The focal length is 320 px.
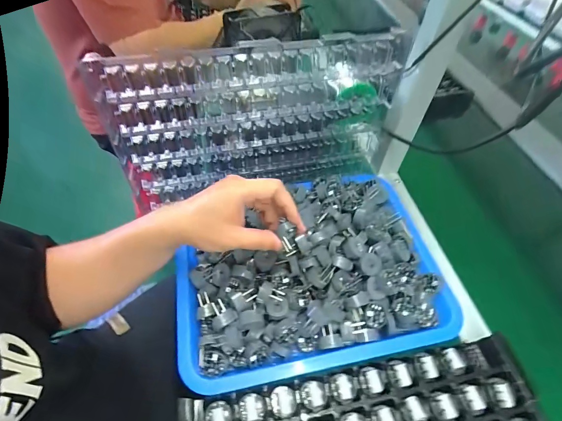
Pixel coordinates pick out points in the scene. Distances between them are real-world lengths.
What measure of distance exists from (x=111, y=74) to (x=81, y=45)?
19.66 inches

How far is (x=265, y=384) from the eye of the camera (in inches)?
12.95

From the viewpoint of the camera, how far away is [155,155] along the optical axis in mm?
412

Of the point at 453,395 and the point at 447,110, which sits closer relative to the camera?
the point at 453,395

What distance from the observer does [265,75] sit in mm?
383

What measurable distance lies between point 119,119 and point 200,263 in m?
0.202

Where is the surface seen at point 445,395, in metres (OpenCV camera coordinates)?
(0.170, 0.192, 0.331)

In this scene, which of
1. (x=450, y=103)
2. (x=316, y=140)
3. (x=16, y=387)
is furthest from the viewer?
(x=450, y=103)

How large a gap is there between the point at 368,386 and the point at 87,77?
0.448 metres

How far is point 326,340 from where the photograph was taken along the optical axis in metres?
0.358

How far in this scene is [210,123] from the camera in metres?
0.407

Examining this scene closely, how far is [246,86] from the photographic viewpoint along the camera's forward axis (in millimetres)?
385

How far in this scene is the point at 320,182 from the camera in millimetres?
480

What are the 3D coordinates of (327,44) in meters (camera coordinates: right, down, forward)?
(0.055, -0.196, 0.374)

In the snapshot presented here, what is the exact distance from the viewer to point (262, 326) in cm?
36.5

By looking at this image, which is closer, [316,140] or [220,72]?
[220,72]

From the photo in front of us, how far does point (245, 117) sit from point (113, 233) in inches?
8.44

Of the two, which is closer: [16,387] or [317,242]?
[16,387]

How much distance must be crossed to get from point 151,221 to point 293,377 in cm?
23.0

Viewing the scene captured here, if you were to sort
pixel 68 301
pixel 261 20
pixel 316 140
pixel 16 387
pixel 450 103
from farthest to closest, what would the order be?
pixel 450 103
pixel 261 20
pixel 316 140
pixel 68 301
pixel 16 387

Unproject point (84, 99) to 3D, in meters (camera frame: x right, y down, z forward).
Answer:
(-0.491, -0.279, 0.797)

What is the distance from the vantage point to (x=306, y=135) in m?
0.451

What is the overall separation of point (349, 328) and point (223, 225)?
0.187 metres
